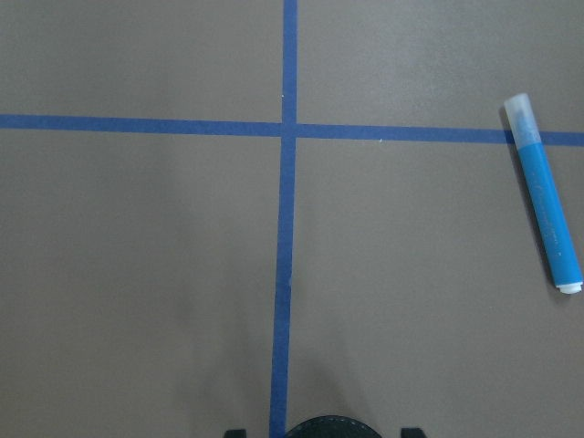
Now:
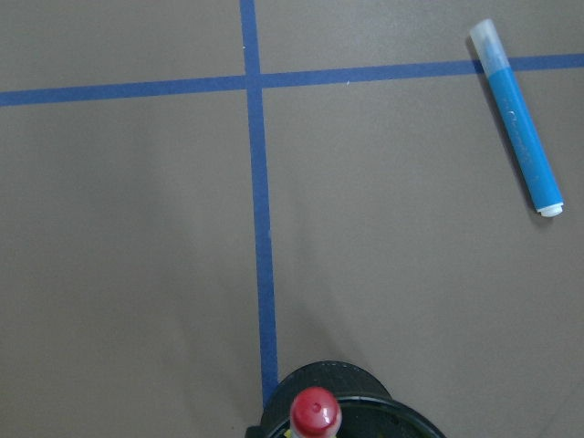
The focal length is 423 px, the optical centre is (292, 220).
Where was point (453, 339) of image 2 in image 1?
[462, 407]
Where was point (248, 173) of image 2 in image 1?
[275, 220]
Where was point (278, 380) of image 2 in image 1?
[285, 430]
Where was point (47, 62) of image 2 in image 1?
[91, 91]
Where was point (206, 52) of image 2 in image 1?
[246, 97]
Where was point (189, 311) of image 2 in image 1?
[204, 352]
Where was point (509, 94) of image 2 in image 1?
[538, 169]
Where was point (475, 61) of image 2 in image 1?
[507, 131]
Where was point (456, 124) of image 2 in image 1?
[483, 192]
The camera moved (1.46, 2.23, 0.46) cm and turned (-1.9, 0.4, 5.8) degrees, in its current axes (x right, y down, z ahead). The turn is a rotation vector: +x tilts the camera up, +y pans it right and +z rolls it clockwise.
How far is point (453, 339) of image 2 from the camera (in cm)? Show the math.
In image 1: (462, 407)
Lens distortion: small
With the camera's turn undone = (462, 407) rotated by (1.9, -0.4, -5.8) degrees = (473, 372)
Shift in y = 372 − 339 = 33 px
Pixels from centre = 372 − 220 = 152 px
Depth = (focal length × move down − pixels from centre × move ahead) / shift = (423 × 2.23 − 152 × 0.46) / 33 = (943.29 − 69.92) / 33 = 873.37 / 33 = 26.5 cm
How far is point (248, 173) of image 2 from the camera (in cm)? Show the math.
In image 1: (275, 220)
Lens distortion: small
With the camera's turn undone = (275, 220) rotated by (1.9, -0.4, -5.8) degrees = (271, 208)
Shift in y = 208 − 173 = 35 px
Pixels from centre = 208 − 220 = -12 px
Depth = (focal length × move down − pixels from centre × move ahead) / shift = (423 × 2.23 − (-12) × 0.46) / 35 = (943.29 − (-5.52)) / 35 = 948.81 / 35 = 27.1 cm
